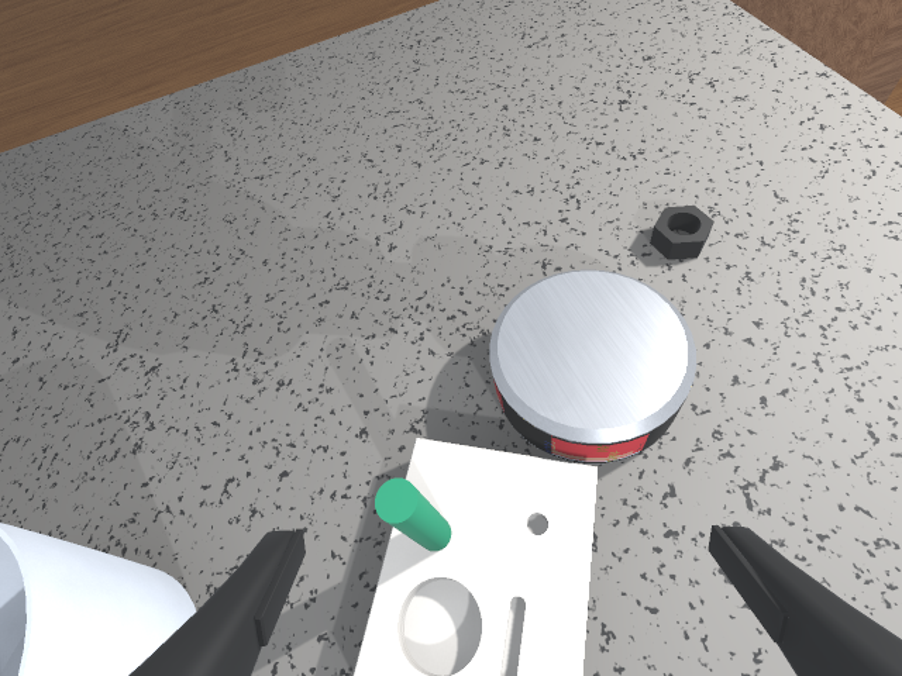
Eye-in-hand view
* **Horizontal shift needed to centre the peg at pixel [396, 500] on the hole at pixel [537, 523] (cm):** 3.9
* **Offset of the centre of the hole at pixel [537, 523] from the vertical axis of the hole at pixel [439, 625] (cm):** 5.0
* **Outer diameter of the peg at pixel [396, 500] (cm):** 1.3
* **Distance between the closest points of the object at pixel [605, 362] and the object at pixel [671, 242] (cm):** 4.3
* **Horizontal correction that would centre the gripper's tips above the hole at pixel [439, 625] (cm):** 3.4
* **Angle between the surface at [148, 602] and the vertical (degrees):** 5
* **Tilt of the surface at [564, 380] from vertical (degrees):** 90
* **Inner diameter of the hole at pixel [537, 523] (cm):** 0.8
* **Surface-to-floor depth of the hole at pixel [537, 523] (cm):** 0.6
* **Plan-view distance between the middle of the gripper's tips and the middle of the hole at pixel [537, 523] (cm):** 1.9
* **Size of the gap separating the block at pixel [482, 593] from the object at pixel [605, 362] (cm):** 0.6
